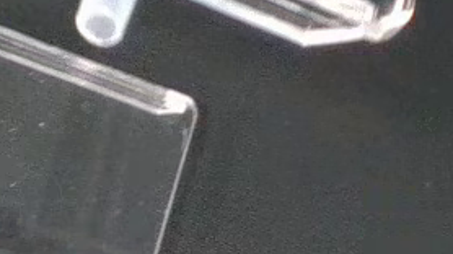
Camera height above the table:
29 cm
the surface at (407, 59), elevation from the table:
0 cm
